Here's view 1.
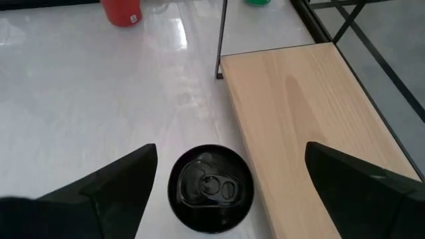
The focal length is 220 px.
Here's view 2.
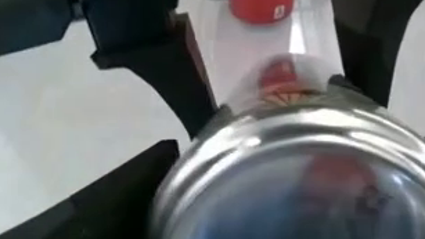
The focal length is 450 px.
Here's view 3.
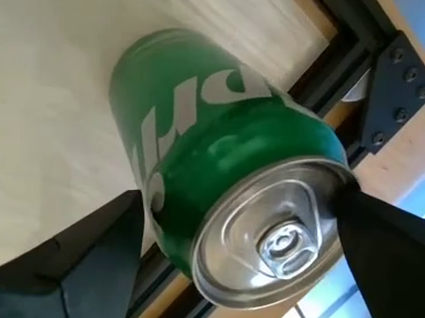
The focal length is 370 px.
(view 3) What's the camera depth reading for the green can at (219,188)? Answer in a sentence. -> The z-distance from the camera to the green can at (219,188) is 9.6 centimetres.
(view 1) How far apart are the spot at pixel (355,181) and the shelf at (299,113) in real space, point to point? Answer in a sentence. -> The straight-line distance between the spot at pixel (355,181) and the shelf at (299,113) is 19.5 centimetres.
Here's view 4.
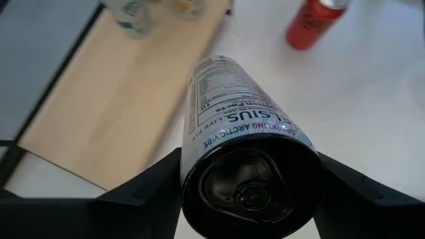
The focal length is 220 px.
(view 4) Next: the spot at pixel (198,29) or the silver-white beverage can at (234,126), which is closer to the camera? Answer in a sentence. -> Comparing the spot at pixel (198,29) with the silver-white beverage can at (234,126), the nearer to the camera is the silver-white beverage can at (234,126).
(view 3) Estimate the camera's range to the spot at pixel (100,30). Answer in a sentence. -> The spot at pixel (100,30) is at a depth of 17.4 centimetres.
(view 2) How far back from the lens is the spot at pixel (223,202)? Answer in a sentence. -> The distance between the lens and the spot at pixel (223,202) is 7.1 centimetres.
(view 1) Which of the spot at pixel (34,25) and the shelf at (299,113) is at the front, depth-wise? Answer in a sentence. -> Out of the spot at pixel (34,25) and the shelf at (299,113), closest to the camera is the shelf at (299,113).
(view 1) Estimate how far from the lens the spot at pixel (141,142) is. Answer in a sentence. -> The spot at pixel (141,142) lies at roughly 28.0 centimetres from the camera.
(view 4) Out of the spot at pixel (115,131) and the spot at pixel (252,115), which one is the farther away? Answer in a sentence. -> Of the spot at pixel (115,131) and the spot at pixel (252,115), the camera is farther from the spot at pixel (115,131).
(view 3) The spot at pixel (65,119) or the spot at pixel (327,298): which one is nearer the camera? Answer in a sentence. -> Comparing the spot at pixel (65,119) and the spot at pixel (327,298), the smaller distance from the camera belongs to the spot at pixel (65,119).
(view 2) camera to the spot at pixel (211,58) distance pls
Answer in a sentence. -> The spot at pixel (211,58) is at a depth of 40.9 centimetres.
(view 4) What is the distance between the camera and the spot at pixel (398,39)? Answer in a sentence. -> The depth of the spot at pixel (398,39) is 45.3 centimetres.
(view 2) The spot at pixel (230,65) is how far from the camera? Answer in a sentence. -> Measured from the camera, the spot at pixel (230,65) is 40.2 centimetres away.
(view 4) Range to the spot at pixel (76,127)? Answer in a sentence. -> In camera coordinates, the spot at pixel (76,127) has a depth of 35.1 centimetres.
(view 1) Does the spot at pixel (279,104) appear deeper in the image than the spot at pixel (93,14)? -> no
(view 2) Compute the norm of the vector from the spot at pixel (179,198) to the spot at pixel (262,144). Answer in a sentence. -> A straight line from the spot at pixel (179,198) to the spot at pixel (262,144) would be 1.6 centimetres long.
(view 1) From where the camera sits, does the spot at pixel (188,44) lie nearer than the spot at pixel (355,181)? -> no
